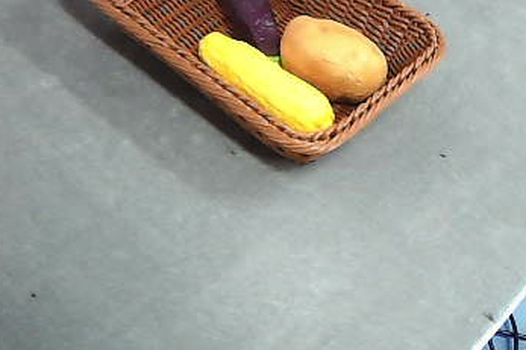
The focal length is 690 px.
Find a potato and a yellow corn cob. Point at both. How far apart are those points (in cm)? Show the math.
Potato: pixel (323, 52), depth ~ 59.6 cm
Yellow corn cob: pixel (290, 97), depth ~ 56.9 cm
Difference in the image plane ~ 5.3 cm
Depth difference = 59.6 - 56.9 = 2.7 cm
Total distance = sqrt(difference in the image plane**2 + depth difference**2) = sqrt(5.3**2 + 2.7**2) = 5.9 cm
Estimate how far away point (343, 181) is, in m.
0.564
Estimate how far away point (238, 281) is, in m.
0.502
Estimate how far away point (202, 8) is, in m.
0.632
